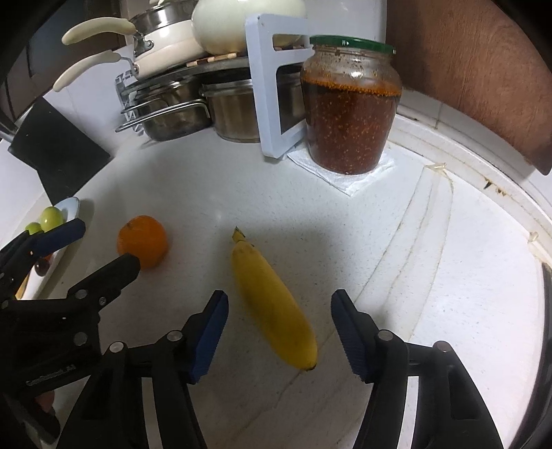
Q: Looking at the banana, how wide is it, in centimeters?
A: 2.6
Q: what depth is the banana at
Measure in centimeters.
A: 11.1
